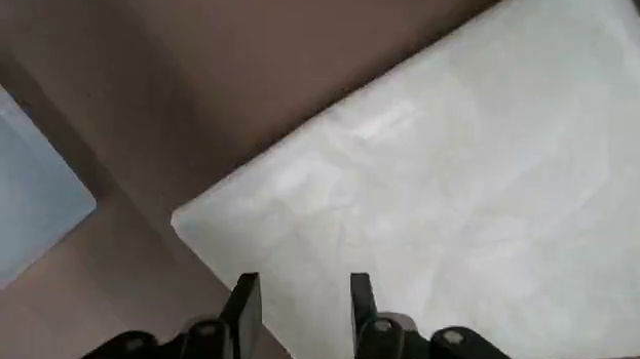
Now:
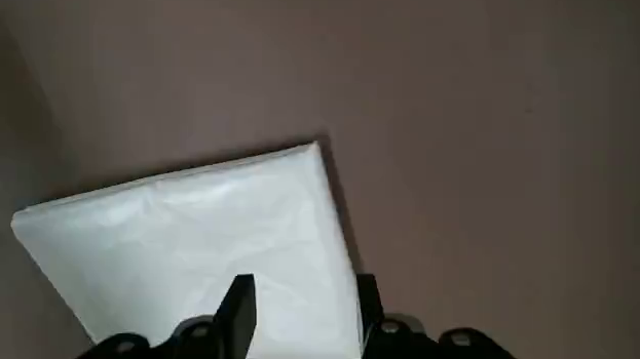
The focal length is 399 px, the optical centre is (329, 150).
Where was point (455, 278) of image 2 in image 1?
out of view
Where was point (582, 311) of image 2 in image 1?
out of view
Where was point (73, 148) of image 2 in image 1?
[218, 102]
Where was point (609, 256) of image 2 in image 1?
out of view
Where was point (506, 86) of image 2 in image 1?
out of view
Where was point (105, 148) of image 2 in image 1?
[255, 87]
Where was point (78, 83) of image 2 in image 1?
[205, 5]
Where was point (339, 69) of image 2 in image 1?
out of view
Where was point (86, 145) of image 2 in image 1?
[232, 91]
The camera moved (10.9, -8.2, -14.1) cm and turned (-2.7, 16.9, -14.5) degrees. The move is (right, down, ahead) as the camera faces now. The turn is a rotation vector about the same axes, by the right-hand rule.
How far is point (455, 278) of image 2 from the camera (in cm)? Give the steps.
Same point in image 1: out of view, so can't triangulate
Depth by eye ≈ 40.2 cm
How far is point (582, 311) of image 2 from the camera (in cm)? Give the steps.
Same point in image 1: out of view, so can't triangulate
Depth by eye ≈ 39.3 cm
